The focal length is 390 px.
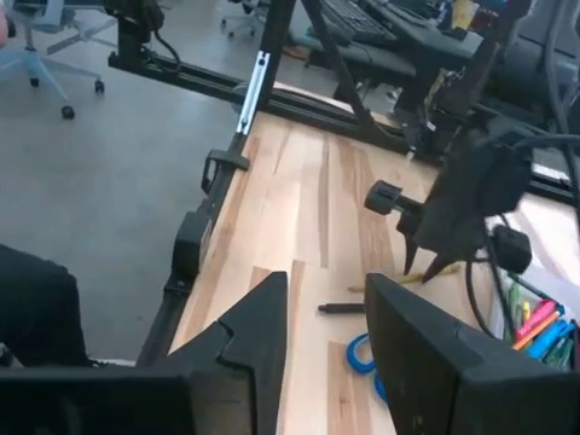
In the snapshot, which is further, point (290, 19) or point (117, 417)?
point (290, 19)

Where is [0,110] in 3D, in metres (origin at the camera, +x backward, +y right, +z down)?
(-1.953, -1.456, -0.537)

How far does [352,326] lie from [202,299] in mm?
157

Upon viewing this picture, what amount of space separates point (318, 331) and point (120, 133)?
2014 millimetres

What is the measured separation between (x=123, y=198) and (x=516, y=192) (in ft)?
5.45

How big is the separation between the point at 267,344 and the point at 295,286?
0.36 metres

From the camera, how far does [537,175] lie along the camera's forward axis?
0.86m

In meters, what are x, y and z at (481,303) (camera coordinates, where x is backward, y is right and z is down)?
(-0.497, 0.244, 0.110)

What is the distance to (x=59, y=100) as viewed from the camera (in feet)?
7.08

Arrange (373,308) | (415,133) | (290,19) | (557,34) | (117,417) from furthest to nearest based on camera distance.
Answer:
(415,133) → (290,19) → (557,34) → (373,308) → (117,417)

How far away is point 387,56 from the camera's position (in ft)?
3.74

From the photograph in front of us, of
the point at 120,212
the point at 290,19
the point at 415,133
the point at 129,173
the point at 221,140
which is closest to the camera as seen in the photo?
the point at 290,19

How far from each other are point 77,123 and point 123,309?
1235mm

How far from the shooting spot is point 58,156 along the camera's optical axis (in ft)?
5.91

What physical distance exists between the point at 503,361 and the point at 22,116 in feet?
7.90

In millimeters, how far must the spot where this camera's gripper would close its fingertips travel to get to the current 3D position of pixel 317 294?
328

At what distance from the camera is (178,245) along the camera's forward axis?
367 millimetres

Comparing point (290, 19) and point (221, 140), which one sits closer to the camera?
point (290, 19)

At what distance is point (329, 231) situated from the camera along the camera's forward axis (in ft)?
1.72

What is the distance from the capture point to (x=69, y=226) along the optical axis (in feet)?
4.94

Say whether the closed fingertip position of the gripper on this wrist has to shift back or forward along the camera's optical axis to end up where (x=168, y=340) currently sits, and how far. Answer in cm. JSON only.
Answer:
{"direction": "forward", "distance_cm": 22.9}

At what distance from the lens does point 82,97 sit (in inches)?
88.99

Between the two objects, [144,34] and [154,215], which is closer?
[144,34]

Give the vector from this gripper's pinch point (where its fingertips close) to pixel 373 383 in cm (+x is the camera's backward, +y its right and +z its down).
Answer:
(-25.5, 6.8, 13.6)

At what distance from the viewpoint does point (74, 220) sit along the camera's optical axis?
5.030ft

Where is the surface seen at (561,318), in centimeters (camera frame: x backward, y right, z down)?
(-50.0, 35.0, 13.0)

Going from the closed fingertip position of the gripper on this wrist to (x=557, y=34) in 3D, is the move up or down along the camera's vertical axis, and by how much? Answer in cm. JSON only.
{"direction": "up", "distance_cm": 18.4}
